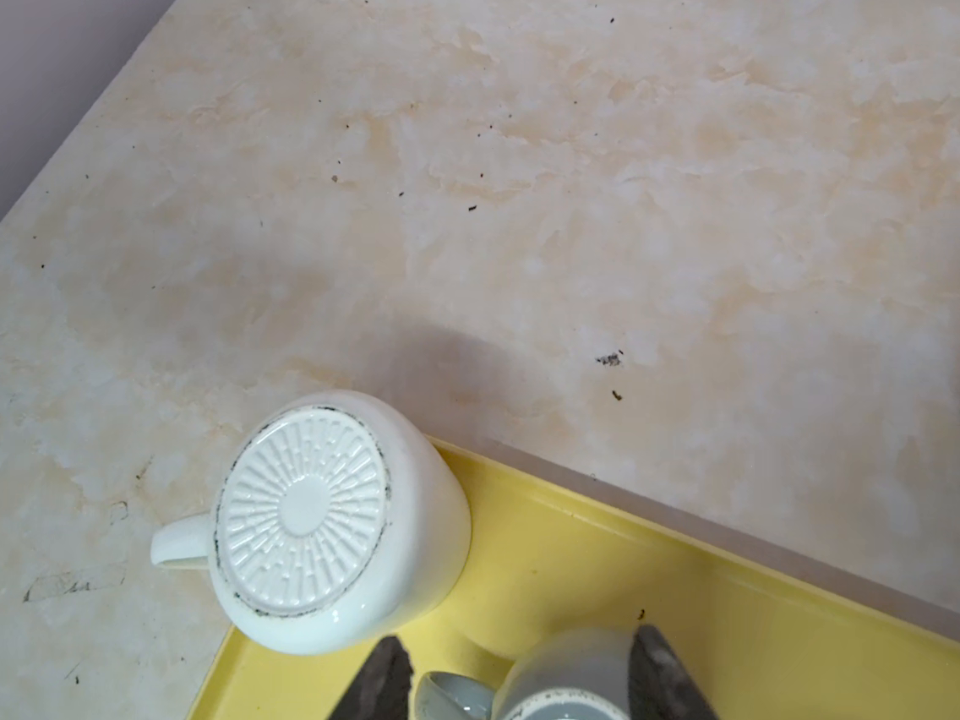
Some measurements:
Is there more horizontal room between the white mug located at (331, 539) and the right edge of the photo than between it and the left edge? yes
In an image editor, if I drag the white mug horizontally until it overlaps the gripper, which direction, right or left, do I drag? right
